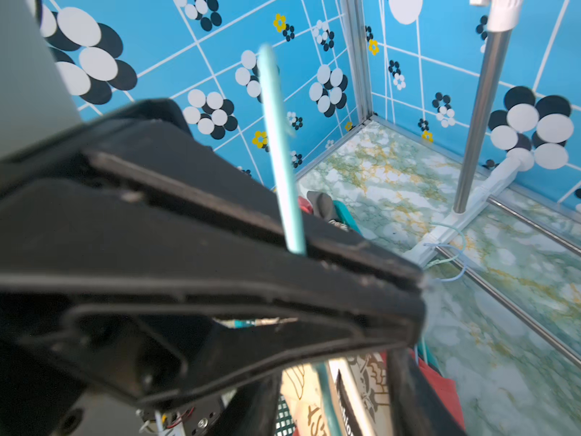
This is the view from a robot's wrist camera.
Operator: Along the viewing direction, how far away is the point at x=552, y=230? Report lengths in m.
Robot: 0.399 meters
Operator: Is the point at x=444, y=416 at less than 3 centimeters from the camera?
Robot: nope
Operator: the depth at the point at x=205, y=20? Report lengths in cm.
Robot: 50.1 centimeters
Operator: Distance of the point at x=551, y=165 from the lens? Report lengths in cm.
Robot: 41.7 centimeters
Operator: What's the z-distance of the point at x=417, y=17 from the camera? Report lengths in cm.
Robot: 48.8 centimeters
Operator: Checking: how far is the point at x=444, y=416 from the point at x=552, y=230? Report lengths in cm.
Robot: 58.0 centimeters
